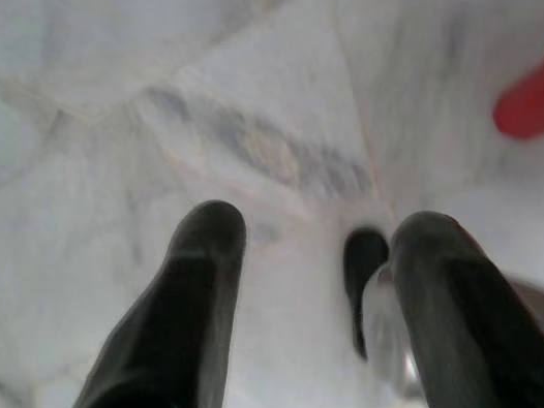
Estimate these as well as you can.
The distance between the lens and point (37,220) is 28 in.
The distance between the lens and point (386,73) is 25 in.
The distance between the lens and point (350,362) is 25 in.
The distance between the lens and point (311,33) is 26 in.
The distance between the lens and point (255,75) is 26 in.
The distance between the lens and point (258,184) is 26 in.
